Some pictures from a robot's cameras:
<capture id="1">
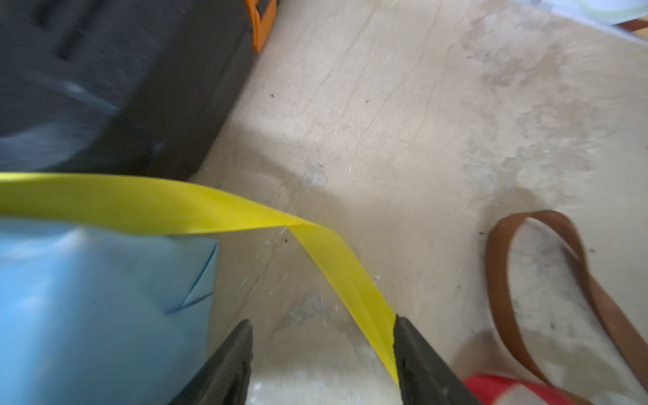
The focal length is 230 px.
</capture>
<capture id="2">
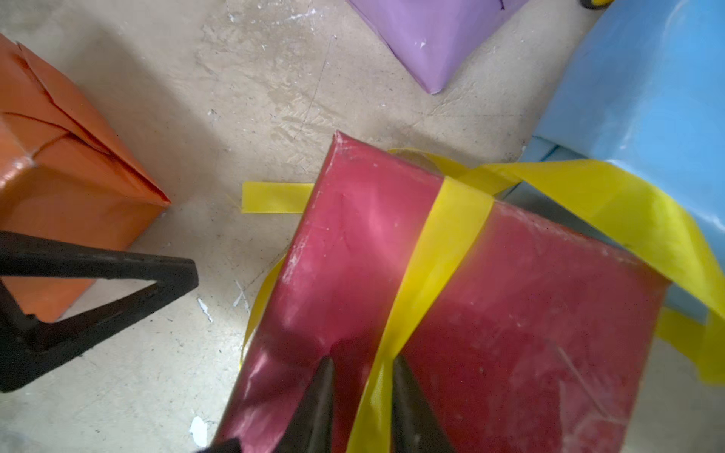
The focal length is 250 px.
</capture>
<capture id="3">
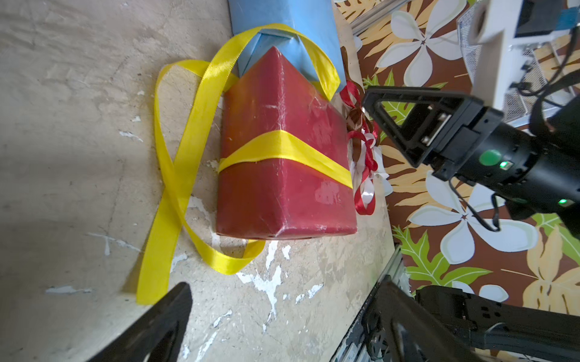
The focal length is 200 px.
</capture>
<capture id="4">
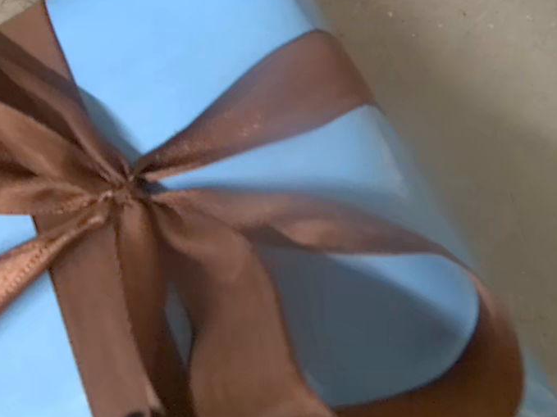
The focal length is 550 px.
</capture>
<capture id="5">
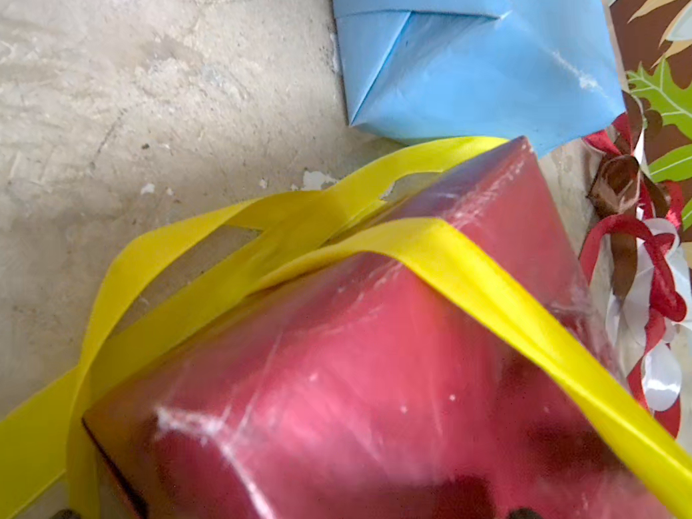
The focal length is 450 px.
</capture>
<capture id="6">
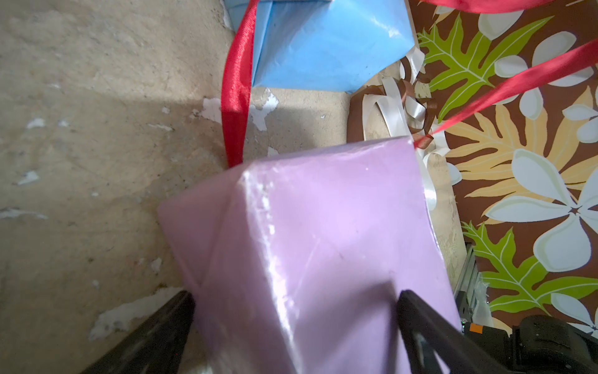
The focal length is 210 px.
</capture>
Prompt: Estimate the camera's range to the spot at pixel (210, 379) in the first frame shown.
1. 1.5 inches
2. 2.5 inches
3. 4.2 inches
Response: 2

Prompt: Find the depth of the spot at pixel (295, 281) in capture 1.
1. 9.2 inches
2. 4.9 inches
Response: 2

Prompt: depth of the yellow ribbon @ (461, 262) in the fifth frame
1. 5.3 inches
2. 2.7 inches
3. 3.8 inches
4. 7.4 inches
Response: 3

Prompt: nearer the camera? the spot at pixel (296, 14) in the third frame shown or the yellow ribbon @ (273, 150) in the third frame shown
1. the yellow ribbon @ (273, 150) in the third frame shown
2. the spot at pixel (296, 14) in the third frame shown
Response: 1

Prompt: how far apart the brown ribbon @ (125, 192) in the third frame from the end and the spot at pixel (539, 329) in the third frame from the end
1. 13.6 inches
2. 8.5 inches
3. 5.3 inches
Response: 3

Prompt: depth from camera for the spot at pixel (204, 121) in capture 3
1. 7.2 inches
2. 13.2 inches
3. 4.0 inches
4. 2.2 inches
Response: 1

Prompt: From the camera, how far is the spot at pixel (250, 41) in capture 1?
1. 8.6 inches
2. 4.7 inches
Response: 2

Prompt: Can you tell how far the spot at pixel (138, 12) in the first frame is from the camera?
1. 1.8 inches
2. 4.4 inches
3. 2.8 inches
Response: 3

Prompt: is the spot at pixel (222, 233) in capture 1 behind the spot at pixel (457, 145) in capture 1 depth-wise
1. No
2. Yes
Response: 1

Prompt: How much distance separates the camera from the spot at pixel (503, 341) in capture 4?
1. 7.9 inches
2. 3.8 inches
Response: 2

